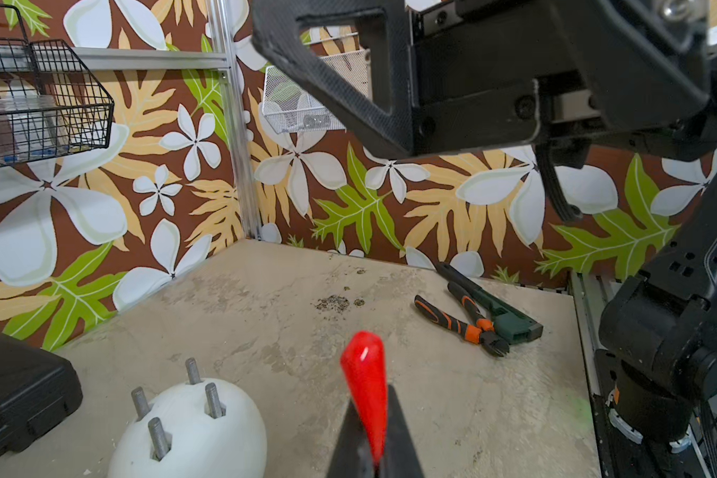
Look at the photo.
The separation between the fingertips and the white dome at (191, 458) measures 9.4 inches.
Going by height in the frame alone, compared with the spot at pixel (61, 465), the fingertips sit higher.
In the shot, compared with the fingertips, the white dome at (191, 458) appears lower.
